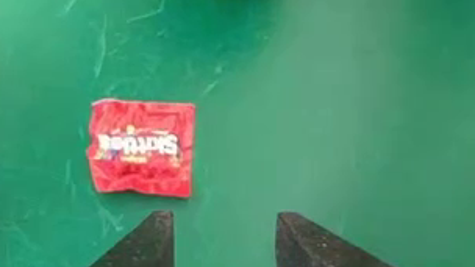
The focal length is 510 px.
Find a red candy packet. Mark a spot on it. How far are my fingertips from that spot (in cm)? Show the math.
Where the fingertips would meet: pixel (228, 233), depth: about 11.0 cm
Red candy packet: pixel (139, 153), depth: about 37.7 cm
Forward = object depth - fingertip depth = 37.7 - 11.0 = 26.7 cm
Right of the fingertips: about -4.1 cm
Down from the fingertips: about -1.3 cm
Total distance = sqrt(forward^2 + right^2 + down^2) = sqrt(26.7^2 + (-4.1)^2 + (-1.3)^2) = 27.0 cm
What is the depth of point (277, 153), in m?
0.385
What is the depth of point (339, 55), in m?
0.404
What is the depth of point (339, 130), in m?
0.388
